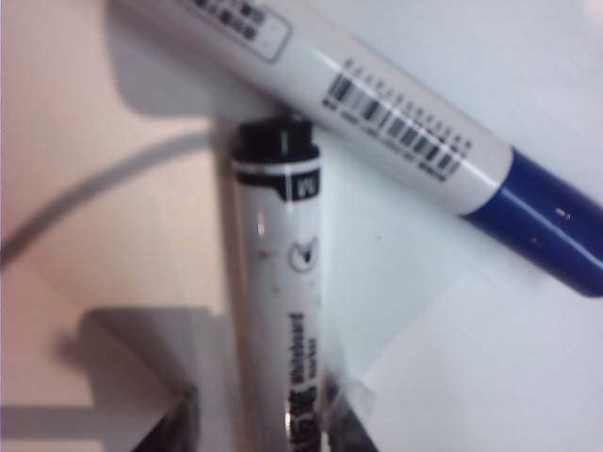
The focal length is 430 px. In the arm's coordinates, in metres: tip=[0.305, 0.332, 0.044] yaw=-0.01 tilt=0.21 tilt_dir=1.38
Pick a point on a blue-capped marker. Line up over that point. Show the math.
Blue-capped marker: at (279, 44)
Spot straight below the gripper: (266, 391)
Gap right in the picture ≈ 0.003 m
Gap up in the picture ≈ 0.071 m
Picture right, in the arm's axes = (cos(yaw), sin(yaw)) = (cos(-0.01), sin(-0.01)) = (1.000, -0.010)
Picture up, in the arm's axes = (-sin(yaw), cos(yaw)) = (0.010, 1.000)
Move = gap right × picture right + gap up × picture up = 0.003 × (1.000, -0.010) + 0.071 × (0.010, 1.000) = (0.004, 0.071) m
New position = tip + move = (0.305, 0.332) + (0.004, 0.071) = (0.309, 0.403) m
Distance to move = √(0.004² + 0.071²) = 0.071 m
Lined up before moving (within 0.02 m)? 0.071 ≥ 0.02, so no
